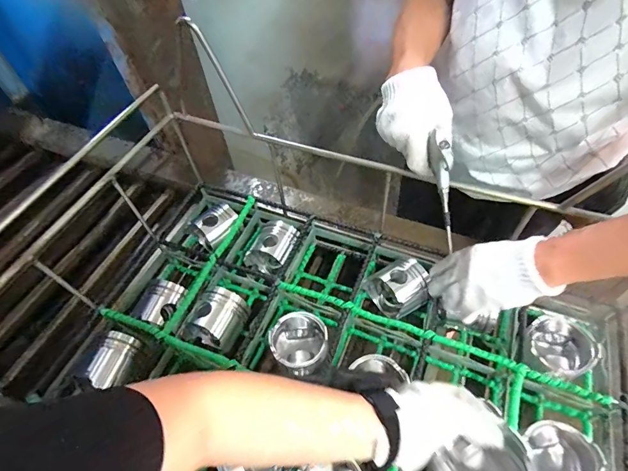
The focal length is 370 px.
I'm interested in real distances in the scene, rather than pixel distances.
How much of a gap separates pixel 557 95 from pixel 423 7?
236 mm

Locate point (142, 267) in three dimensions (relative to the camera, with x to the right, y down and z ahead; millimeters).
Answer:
(-365, 69, 788)

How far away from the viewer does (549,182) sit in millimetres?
587

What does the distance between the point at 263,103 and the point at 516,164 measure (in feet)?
3.023

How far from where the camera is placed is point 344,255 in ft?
2.522

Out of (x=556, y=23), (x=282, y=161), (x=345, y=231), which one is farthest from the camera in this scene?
(x=282, y=161)

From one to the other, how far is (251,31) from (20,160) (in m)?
0.761

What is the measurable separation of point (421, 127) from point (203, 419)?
0.416 metres

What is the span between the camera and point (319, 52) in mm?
1052

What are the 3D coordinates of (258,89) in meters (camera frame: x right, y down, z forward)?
(-0.185, -0.486, 1.232)

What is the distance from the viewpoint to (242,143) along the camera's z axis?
1232 millimetres

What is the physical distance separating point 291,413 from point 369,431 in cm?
8.2

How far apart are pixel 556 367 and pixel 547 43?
44.6cm

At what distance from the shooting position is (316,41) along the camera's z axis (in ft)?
3.377

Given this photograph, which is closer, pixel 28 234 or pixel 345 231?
pixel 345 231

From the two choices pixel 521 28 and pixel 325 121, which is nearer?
pixel 521 28

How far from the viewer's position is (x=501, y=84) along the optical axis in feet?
1.671

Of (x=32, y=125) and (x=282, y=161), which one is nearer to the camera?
(x=32, y=125)

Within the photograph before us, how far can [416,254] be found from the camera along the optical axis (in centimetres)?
66.3

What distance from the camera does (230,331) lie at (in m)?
0.630

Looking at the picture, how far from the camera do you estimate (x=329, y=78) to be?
1.100m

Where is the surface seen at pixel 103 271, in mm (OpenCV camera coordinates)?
(-449, 76, 789)

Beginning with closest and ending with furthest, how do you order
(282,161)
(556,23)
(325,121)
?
(556,23)
(325,121)
(282,161)
